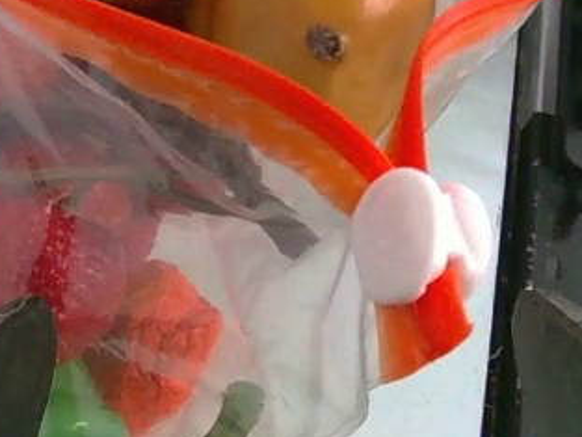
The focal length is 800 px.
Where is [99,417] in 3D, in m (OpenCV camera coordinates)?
(-0.037, 0.039, 0.156)

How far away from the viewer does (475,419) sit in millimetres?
335

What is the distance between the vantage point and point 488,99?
407 millimetres

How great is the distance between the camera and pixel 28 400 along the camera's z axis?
0.439ft

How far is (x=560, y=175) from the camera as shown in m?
0.390

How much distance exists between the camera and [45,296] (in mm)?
155

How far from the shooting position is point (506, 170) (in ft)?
1.304

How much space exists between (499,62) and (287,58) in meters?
0.275

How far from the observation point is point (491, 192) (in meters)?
0.383

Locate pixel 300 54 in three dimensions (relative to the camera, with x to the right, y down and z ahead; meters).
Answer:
(0.002, -0.035, 0.171)

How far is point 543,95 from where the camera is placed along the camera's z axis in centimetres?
41.1

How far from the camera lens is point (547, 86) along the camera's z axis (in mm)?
413

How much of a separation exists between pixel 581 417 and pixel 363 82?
3.38 inches

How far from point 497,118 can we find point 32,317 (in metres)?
0.313

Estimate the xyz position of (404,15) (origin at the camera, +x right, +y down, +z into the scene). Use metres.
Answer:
(0.025, -0.044, 0.175)
